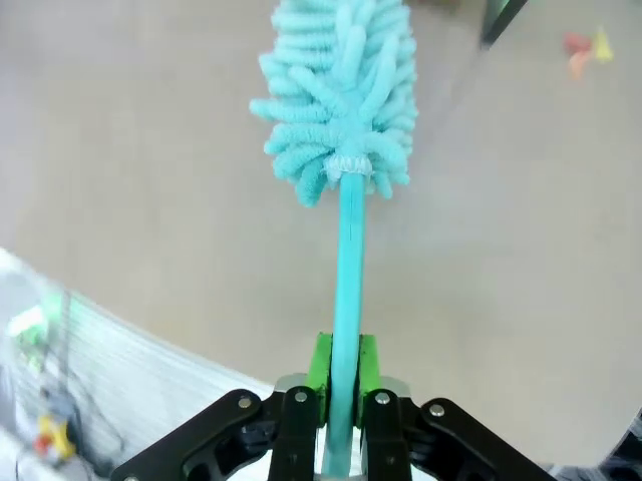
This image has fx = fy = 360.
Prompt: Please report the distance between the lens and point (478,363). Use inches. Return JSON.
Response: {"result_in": 12.6}

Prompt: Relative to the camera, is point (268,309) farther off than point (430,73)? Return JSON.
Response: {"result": true}

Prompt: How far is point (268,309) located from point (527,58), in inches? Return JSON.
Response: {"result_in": 13.7}

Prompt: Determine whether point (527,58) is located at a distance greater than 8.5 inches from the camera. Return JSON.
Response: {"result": true}

